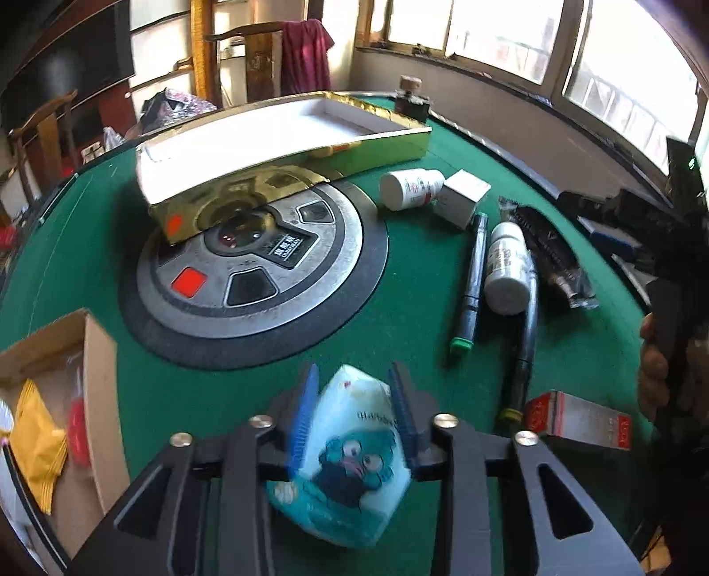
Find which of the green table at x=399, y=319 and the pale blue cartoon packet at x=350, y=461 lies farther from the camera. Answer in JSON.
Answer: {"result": "green table"}
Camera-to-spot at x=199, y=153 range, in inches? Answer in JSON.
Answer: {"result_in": 11.0}
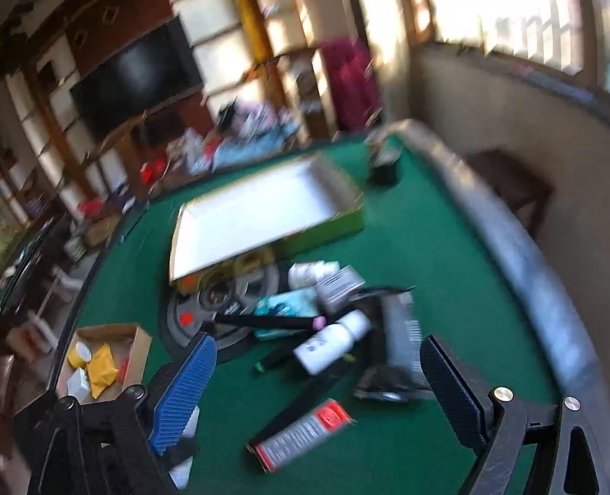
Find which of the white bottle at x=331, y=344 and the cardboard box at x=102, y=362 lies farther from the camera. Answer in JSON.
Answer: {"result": "cardboard box"}
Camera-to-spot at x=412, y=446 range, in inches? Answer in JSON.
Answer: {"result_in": 7.5}
